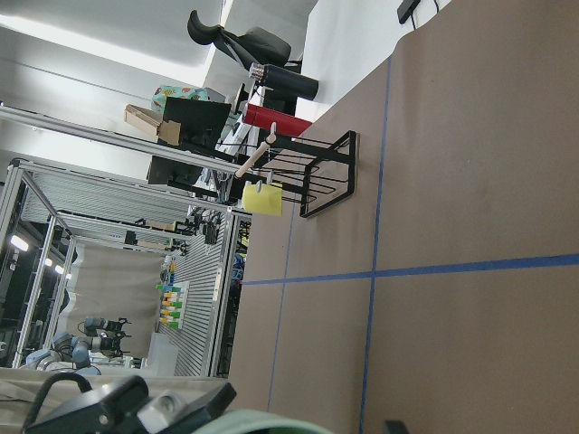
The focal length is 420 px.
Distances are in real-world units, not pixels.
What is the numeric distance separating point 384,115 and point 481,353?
0.438m

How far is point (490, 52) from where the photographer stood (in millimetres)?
521

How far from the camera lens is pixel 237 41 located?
2599mm

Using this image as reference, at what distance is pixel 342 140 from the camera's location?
0.865 meters

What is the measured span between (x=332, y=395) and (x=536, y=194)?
18.94 inches

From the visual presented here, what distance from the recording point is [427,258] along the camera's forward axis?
0.559 m

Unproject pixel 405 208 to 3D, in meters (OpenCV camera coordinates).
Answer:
(0.174, -0.011, 0.627)

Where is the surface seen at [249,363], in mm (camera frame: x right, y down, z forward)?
(-114, 416, 1176)

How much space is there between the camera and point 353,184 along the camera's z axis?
0.794 metres

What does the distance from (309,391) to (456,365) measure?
397 mm

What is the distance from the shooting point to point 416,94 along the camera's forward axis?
65.7cm

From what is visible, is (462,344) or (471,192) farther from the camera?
(471,192)

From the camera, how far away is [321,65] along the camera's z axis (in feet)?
4.616

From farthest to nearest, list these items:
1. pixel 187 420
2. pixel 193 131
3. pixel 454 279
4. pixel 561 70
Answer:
1. pixel 193 131
2. pixel 454 279
3. pixel 561 70
4. pixel 187 420

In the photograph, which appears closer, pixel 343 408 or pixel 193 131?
pixel 343 408

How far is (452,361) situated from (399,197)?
257mm

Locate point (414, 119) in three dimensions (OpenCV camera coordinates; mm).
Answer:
(195, -149, 649)

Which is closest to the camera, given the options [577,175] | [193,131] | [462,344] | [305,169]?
[577,175]

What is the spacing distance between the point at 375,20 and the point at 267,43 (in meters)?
1.689

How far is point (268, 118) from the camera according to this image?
1.314 metres

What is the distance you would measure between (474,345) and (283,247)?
0.679 meters

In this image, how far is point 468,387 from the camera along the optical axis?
45.5cm

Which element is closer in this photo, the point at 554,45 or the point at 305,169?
the point at 554,45
